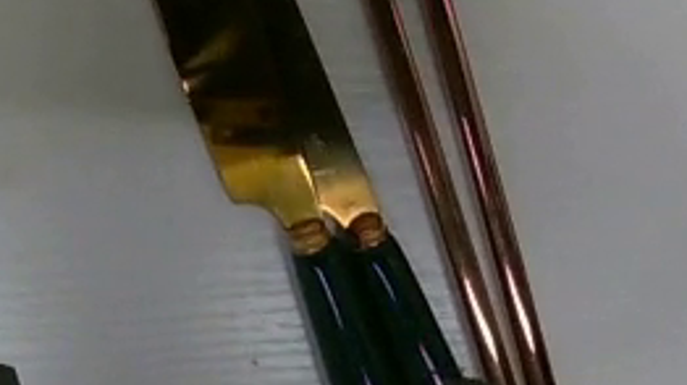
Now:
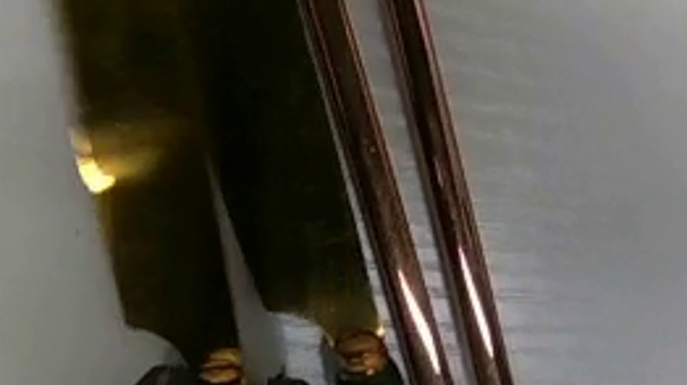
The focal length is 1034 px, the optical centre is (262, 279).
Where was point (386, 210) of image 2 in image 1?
[422, 101]
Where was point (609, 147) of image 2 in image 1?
[579, 43]
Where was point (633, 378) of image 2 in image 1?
[614, 228]
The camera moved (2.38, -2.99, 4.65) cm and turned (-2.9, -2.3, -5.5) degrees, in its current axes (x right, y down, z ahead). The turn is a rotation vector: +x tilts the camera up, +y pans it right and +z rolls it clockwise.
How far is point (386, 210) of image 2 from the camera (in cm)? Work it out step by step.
Match in image 1: (422, 101)
Lens distortion: small
Without the rotation = (422, 101) rotated by (2.9, 2.3, 5.5) degrees = (486, 64)
Disparity in y = 64 − 210 = -146 px
Pixels from centre = 64 − 279 = -215 px
Depth = (focal length × move down − pixels from centre × move ahead) / disparity = (1034 × (-2.99) − (-215) × 4.65) / (-146) = (-3091.66 − (-999.75)) / (-146) = -2091.91 / (-146) = 14.3 cm
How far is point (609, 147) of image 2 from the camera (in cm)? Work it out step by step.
Match in image 1: (579, 43)
Lens distortion: small
Without the rotation = (579, 43) rotated by (2.9, 2.3, 5.5) degrees = (654, 18)
Disparity in y = 18 − 147 = -129 px
Pixels from centre = 18 − 279 = -261 px
Depth = (focal length × move down − pixels from centre × move ahead) / disparity = (1034 × (-2.99) − (-261) × 4.65) / (-129) = (-3091.66 − (-1213.65)) / (-129) = -1878.01 / (-129) = 14.6 cm
